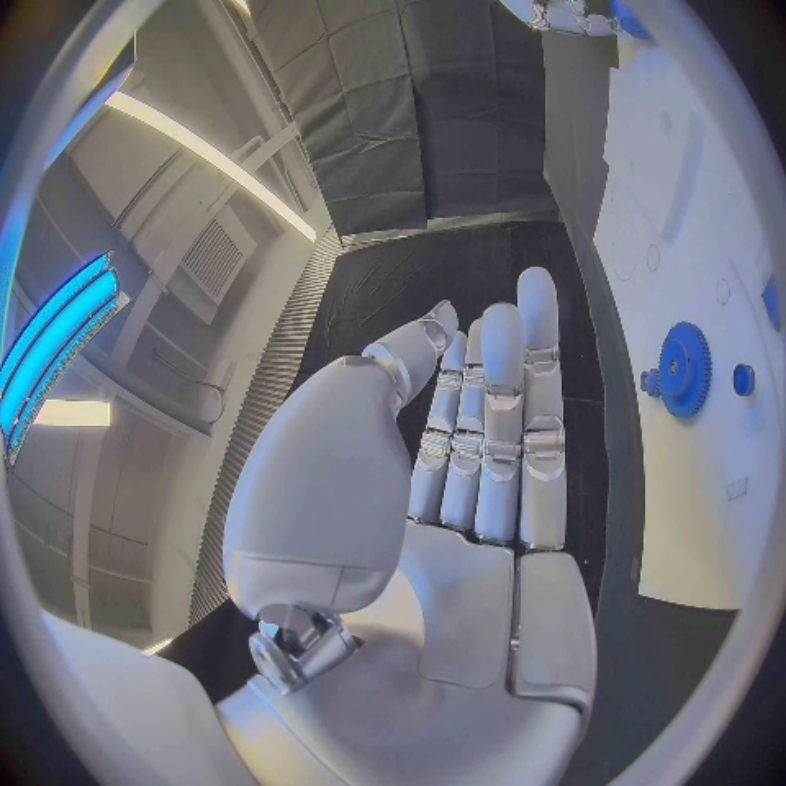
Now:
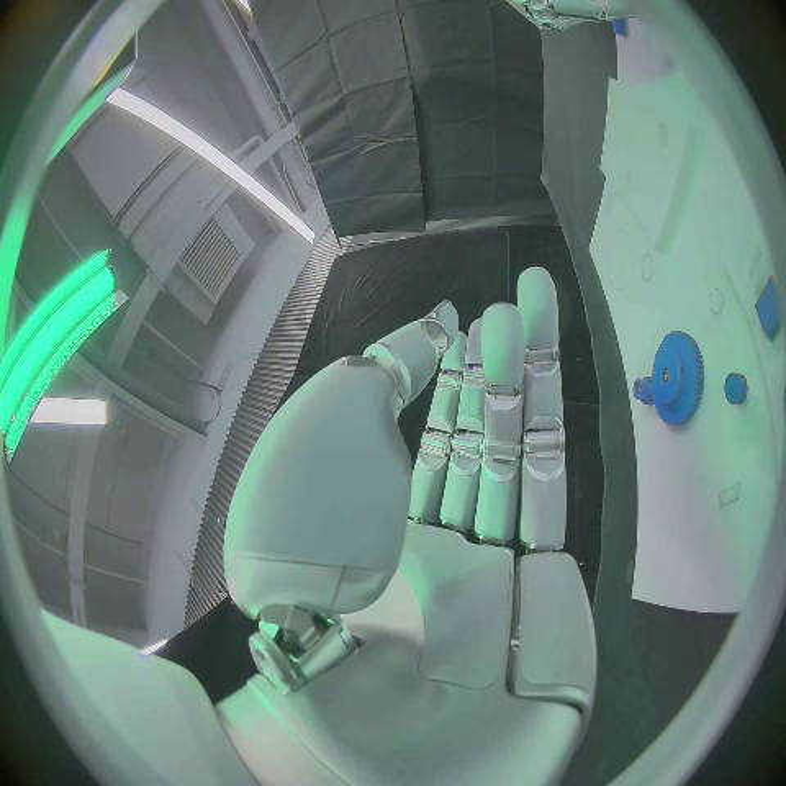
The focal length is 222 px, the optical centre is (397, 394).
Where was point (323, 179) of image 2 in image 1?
[324, 178]
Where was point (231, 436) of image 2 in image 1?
[235, 436]
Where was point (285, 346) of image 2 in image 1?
[289, 345]
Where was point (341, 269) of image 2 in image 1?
[343, 268]
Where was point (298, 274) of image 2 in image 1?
[301, 273]
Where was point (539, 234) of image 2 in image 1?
[541, 231]
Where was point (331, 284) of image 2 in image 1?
[333, 283]
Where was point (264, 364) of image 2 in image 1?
[268, 364]
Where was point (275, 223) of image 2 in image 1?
[277, 223]
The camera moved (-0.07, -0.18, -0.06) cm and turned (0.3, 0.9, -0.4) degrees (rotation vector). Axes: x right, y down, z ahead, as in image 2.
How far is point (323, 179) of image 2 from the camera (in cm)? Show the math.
Same point in image 1: (324, 178)
Lens distortion: too large to triangulate
Depth by eye ≈ 107.3 cm
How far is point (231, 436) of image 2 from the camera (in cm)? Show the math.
Same point in image 1: (235, 436)
Lens distortion: too large to triangulate
Depth by eye ≈ 117.3 cm
